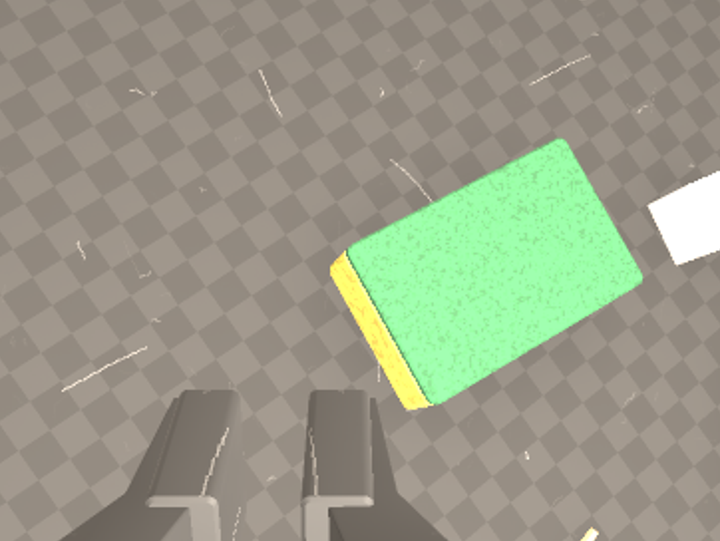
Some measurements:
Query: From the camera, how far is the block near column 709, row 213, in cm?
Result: 40.7 cm.
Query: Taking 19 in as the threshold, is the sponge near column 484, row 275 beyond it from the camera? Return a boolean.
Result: False
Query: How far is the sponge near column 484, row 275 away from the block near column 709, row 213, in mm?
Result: 119 mm.
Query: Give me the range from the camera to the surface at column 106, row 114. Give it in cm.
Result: 38.6 cm.
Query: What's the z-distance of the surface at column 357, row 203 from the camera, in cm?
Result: 40.4 cm.
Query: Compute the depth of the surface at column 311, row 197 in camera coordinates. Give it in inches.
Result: 15.7 in.
